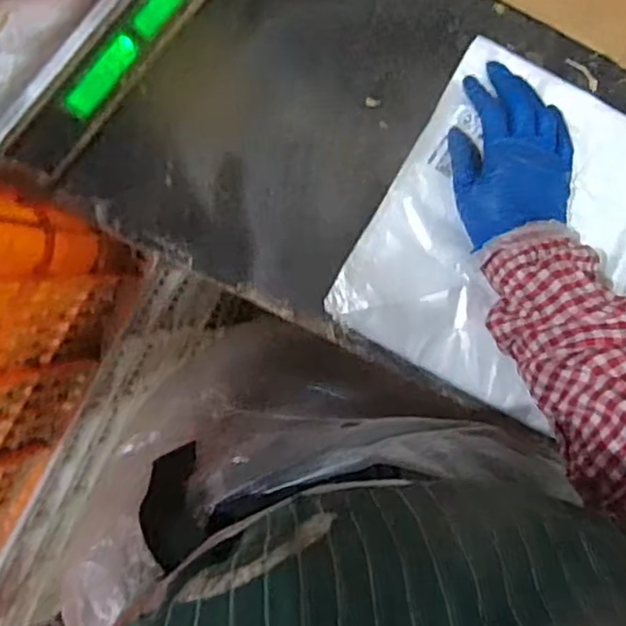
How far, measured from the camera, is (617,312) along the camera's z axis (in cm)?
37.8

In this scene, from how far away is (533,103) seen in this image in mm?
444

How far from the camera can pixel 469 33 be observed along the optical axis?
466 mm

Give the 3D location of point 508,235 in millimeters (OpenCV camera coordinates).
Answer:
(132, -52, 425)

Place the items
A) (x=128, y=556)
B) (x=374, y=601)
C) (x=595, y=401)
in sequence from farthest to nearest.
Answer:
(x=128, y=556) → (x=595, y=401) → (x=374, y=601)

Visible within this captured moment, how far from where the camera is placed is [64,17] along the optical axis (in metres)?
0.409

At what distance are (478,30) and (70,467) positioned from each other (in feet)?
2.227

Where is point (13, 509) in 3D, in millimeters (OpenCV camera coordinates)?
(-282, 183, 763)

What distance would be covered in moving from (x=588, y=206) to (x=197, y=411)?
0.344m

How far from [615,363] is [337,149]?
0.812ft

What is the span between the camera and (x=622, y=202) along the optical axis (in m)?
0.451

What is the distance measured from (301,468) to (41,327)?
303mm

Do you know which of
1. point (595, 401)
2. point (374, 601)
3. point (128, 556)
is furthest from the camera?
point (128, 556)

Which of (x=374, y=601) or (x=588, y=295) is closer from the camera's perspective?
(x=374, y=601)

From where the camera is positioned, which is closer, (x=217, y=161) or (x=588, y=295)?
(x=588, y=295)

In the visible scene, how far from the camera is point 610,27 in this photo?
1.485 feet

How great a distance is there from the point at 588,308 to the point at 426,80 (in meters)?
0.212

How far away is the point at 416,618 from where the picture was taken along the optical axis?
0.224m

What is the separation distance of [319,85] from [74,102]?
0.165m

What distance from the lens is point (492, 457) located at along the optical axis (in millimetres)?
434

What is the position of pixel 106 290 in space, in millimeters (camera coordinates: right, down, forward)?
(-192, -29, 698)

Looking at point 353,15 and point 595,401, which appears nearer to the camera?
point 595,401

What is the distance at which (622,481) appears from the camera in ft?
1.150
